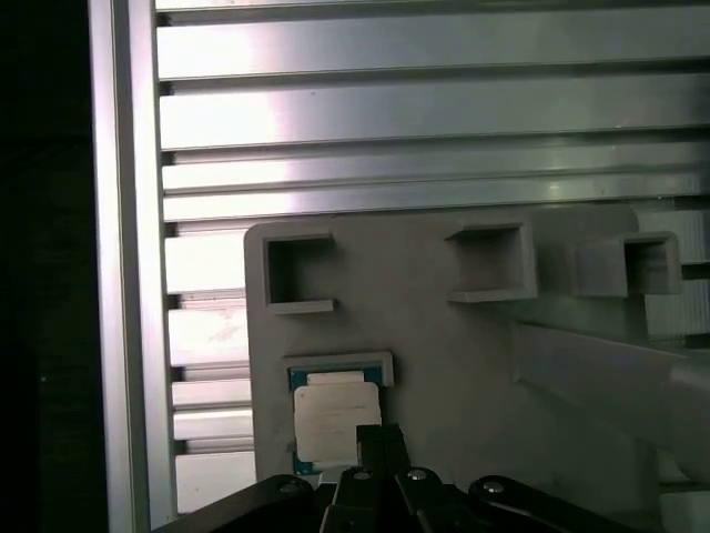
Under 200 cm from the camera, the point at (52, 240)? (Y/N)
Y
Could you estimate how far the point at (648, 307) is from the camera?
24.8 cm
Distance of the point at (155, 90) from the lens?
24.6 cm
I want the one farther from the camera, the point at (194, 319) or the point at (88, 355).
the point at (88, 355)
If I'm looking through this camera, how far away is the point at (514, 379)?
23.8 cm
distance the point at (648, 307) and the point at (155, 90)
30.5 cm
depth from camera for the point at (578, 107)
25.1 cm
